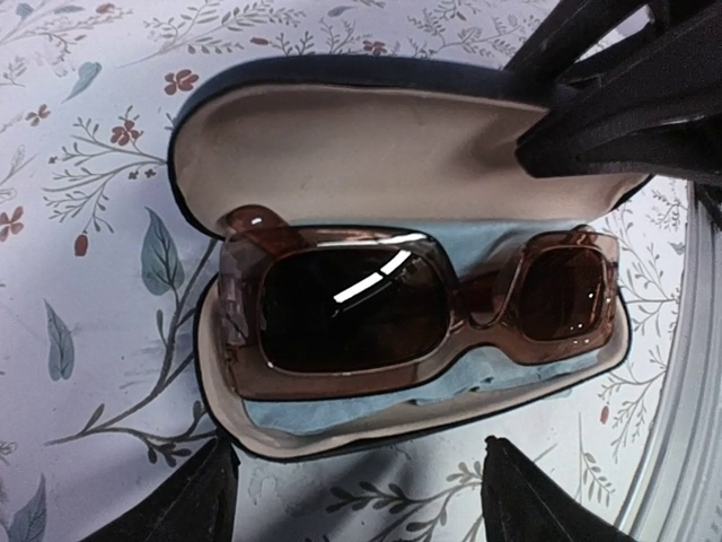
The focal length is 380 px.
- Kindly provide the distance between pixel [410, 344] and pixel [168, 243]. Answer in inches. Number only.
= 3.3
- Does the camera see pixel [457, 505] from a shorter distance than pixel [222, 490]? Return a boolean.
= false
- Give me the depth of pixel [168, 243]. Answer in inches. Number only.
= 4.6
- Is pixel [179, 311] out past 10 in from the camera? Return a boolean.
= false
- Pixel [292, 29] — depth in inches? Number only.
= 7.0
